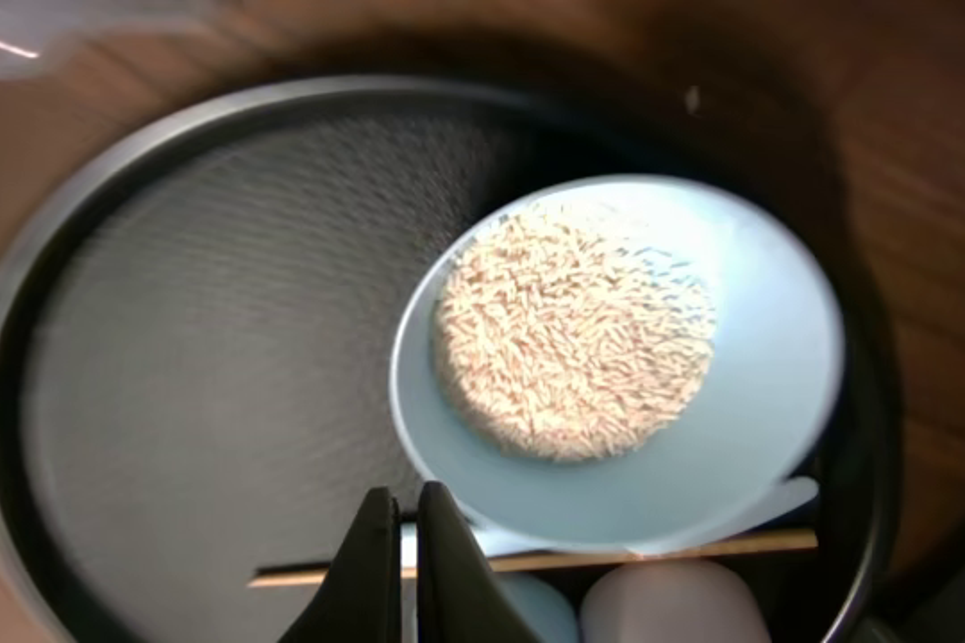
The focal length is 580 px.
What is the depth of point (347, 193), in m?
0.199
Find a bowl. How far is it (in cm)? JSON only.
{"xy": [658, 493], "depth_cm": 20.0}
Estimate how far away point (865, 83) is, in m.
0.174
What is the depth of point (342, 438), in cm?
24.0
